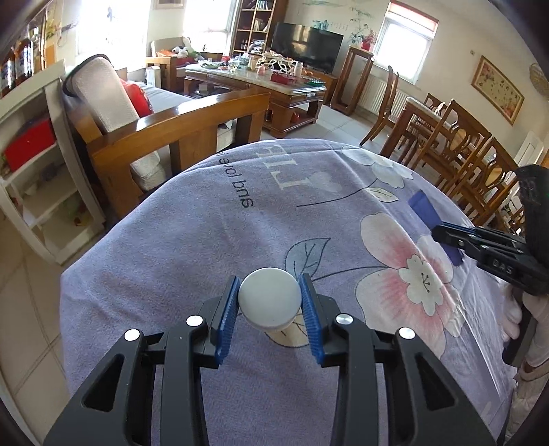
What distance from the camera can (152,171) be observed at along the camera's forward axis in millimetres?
705

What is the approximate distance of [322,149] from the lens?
0.261 metres

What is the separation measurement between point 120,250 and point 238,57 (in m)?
2.682

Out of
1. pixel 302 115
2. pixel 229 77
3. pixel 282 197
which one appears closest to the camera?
pixel 282 197

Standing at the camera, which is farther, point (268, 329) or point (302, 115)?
point (302, 115)

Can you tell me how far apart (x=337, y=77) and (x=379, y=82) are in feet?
2.153

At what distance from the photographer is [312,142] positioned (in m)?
0.267

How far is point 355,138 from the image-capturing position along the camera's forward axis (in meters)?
2.121

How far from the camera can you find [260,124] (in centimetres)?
99.9

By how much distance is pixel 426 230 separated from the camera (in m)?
0.216

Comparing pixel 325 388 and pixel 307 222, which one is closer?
pixel 325 388

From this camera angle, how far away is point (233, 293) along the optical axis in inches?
3.93

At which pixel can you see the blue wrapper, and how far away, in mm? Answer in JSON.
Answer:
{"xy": [425, 209], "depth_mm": 218}

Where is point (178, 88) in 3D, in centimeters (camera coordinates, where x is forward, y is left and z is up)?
(197.7, 110.5, 171.9)

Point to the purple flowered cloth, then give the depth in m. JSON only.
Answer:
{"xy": [206, 240], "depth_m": 0.150}

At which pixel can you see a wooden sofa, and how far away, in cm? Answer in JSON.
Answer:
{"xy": [178, 127], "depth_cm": 63.2}

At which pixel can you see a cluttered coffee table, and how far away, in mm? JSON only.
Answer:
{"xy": [261, 82], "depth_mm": 1427}

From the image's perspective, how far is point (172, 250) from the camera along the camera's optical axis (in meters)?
0.138

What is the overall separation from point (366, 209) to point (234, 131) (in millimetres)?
1001

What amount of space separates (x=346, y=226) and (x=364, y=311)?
0.082m

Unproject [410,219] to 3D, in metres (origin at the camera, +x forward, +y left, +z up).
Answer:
(0.221, -0.175, 0.013)
